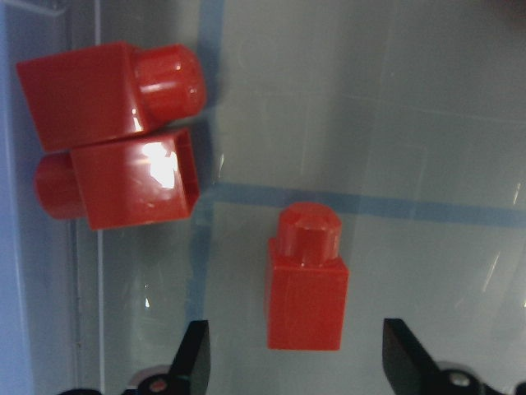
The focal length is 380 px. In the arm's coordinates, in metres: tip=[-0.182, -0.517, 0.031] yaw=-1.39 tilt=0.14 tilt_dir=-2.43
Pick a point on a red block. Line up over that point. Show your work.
Red block: at (306, 283)
Where the gripper would land: (294, 335)
Offset right in the picture ≈ 0.004 m
Offset up in the picture ≈ 0.027 m
Picture right, in the arm's axes = (cos(yaw), sin(yaw)) = (cos(-1.39), sin(-1.39)) = (0.180, -0.984)
Picture up, in the arm's axes = (-sin(yaw), cos(yaw)) = (0.984, 0.180)
Move = offset right × picture right + offset up × picture up = 0.004 × (0.180, -0.984) + 0.027 × (0.984, 0.180) = (0.027, 0.001) m
Goal = tip + move = (-0.182, -0.517) + (0.027, 0.001) = (-0.155, -0.516) m
Length of the move = √(0.027² + 0.001²) = 0.027 m
Lined up before the move (within 0.02 m)? 0.027 ≥ 0.02, so no
